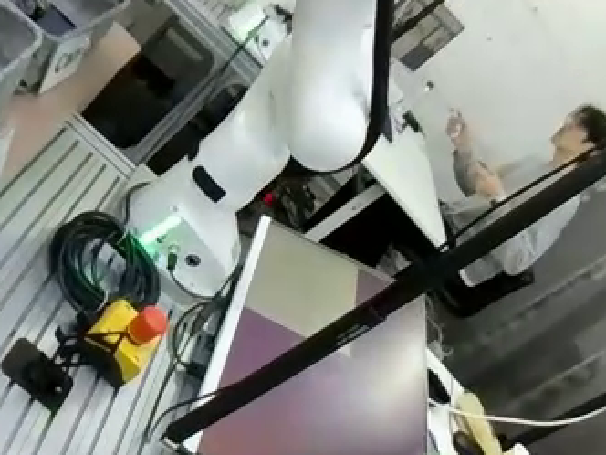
distance camera point (473,81)
Reply in plain English.

139.3 inches.

Point (316,273): less than 20 inches from camera? (yes/no)

No

Using depth, how far is point (501,223) from point (473,81)? Reply in plain English.

It's about 127.4 inches.

How far from the camera would you say point (214,169) is? Reply in plain English.

Maybe 36.5 inches.

